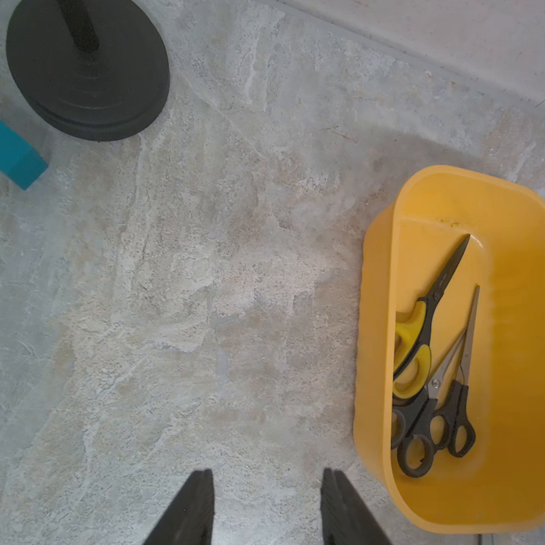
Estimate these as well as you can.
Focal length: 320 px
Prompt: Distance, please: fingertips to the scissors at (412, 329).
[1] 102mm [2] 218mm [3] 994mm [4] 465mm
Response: 2

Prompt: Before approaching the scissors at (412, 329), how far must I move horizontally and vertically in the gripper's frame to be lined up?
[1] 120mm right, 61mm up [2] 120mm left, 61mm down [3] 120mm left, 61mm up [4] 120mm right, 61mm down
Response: 4

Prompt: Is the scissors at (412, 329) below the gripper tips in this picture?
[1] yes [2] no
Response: 2

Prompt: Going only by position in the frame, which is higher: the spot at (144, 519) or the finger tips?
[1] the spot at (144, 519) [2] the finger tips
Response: 2

